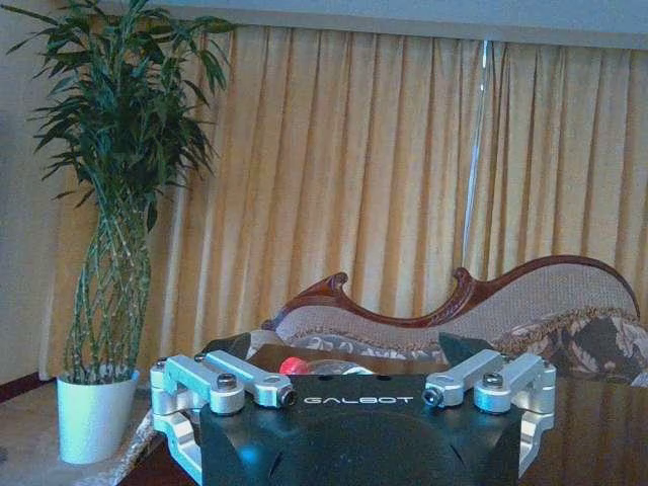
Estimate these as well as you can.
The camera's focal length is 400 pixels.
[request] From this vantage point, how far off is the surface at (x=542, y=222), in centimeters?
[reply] Around 236.4 centimeters.
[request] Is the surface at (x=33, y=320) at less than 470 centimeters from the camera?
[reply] yep
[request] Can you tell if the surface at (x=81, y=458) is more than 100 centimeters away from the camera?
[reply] yep
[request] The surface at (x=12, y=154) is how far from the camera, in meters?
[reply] Its depth is about 2.114 meters.
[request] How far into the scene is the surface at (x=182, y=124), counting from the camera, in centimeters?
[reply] That's 178.7 centimeters.
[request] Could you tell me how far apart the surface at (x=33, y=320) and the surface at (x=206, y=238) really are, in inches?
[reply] About 44.3 inches, straight-line.
